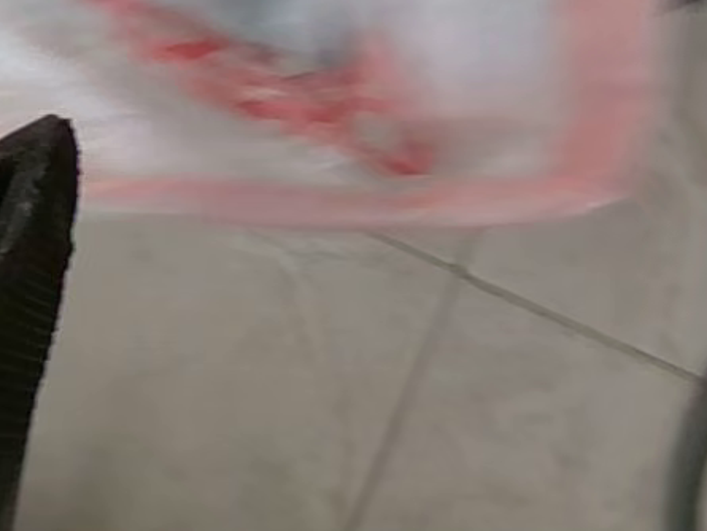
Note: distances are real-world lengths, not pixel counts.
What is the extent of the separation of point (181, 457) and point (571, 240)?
0.699 feet

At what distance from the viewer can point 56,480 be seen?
0.52m

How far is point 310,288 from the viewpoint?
46.3cm

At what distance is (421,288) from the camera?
451mm

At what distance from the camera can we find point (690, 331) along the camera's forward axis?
424 millimetres

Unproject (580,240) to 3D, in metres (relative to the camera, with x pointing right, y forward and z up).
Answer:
(0.095, 0.431, 0.011)

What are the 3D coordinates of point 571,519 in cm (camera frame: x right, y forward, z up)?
(9.3, 45.0, -10.8)

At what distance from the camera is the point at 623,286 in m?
0.43

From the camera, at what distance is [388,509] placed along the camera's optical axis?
472mm

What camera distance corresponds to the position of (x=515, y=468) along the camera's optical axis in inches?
17.82

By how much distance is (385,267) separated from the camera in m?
0.46

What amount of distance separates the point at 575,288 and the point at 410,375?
8.3cm

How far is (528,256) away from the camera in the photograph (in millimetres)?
437

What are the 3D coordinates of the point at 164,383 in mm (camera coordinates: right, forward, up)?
(-91, 493, -56)
